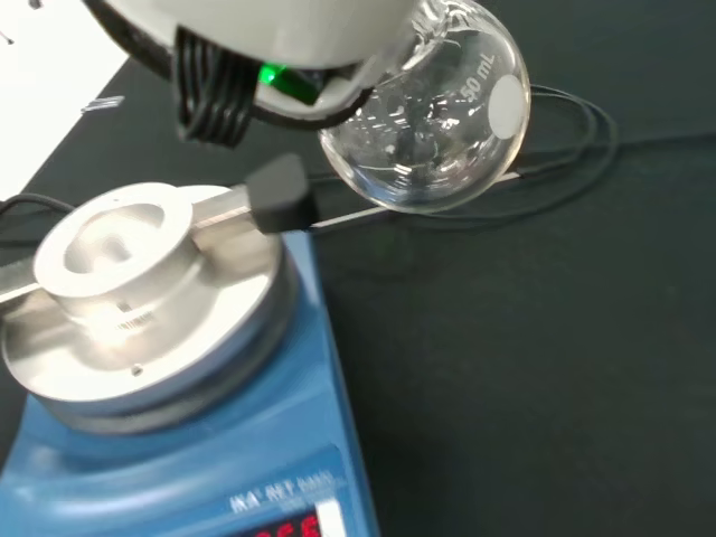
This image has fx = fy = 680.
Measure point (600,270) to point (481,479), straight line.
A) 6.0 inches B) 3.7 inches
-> A
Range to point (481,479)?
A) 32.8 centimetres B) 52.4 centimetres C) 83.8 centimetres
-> A
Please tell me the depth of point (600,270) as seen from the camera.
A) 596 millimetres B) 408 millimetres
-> B
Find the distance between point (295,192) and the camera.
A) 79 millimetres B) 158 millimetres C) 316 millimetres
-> C
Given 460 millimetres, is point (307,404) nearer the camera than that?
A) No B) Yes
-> B
